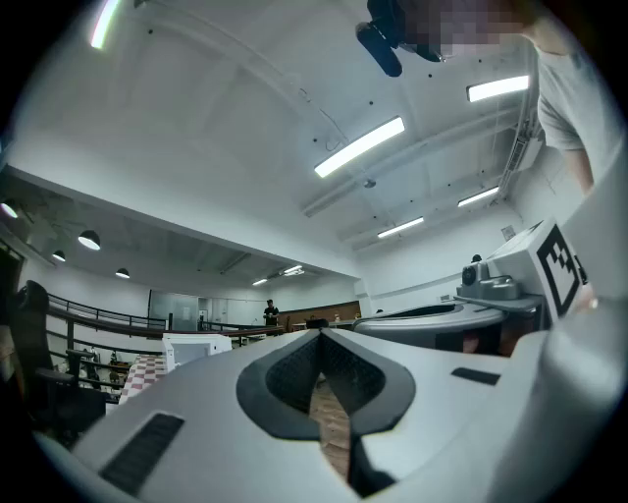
So how far away from us is point 292,252 in this picture? -> 9.2 feet
What's the depth of point 318,288 in this frame? -> 19.5 feet
Quick one: depth of point 227,171? -> 6.9 feet
Point 371,246 — depth? -> 16.6 feet
I'd like to know the distance between point 318,288 and point 325,199. -> 12.4 feet
Which sits in front relative to the camera, point 325,199 or point 422,284? -> point 325,199
How far away does point 429,160 sit from the point where this was shot? -> 7.5 feet
So how far is point 292,252 from point 371,246? -> 10.9 feet
